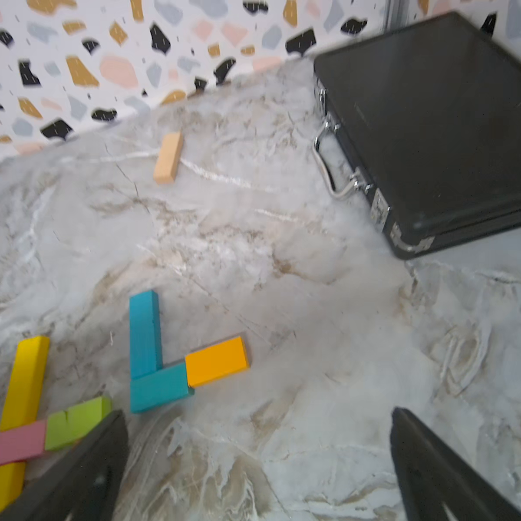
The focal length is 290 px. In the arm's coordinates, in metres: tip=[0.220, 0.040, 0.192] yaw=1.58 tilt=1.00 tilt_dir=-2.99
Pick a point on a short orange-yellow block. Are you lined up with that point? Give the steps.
Short orange-yellow block: pixel (219, 361)
Spot straight below the gripper: (308, 434)
Offset right in the picture: about -0.082 m
Offset up in the picture: about 0.059 m
Picture right, in the arm's axes = (cos(yaw), sin(yaw)) = (cos(1.58), sin(1.58)) = (-0.009, 1.000)
Picture up, in the arm's axes = (-sin(yaw), cos(yaw)) = (-1.000, -0.009)
Move = offset right * picture right + offset up * picture up = -0.082 * (-0.009, 1.000) + 0.059 * (-1.000, -0.009) = (-0.058, -0.083) m
Goal = tip + move = (0.220, 0.040) + (-0.058, -0.083) = (0.162, -0.043) m
Length of the move = sqrt((-0.058)^2 + (-0.083)^2) = 0.101 m
Lined up (within 0.02 m)? 0.101 >= 0.02, so no
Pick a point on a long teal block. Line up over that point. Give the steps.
Long teal block: pixel (160, 387)
Spot straight below the gripper: (308, 434)
Offset right in the picture: about -0.140 m
Offset up in the picture: about 0.036 m
Picture right, in the arm's axes = (cos(yaw), sin(yaw)) = (cos(1.58), sin(1.58)) = (-0.009, 1.000)
Picture up, in the arm's axes = (-sin(yaw), cos(yaw)) = (-1.000, -0.009)
Move = offset right * picture right + offset up * picture up = -0.140 * (-0.009, 1.000) + 0.036 * (-1.000, -0.009) = (-0.035, -0.140) m
Goal = tip + move = (0.220, 0.040) + (-0.035, -0.140) = (0.185, -0.100) m
Length of the move = sqrt((-0.035)^2 + (-0.140)^2) = 0.144 m
Lined up before the move (within 0.02 m)? 0.144 >= 0.02, so no
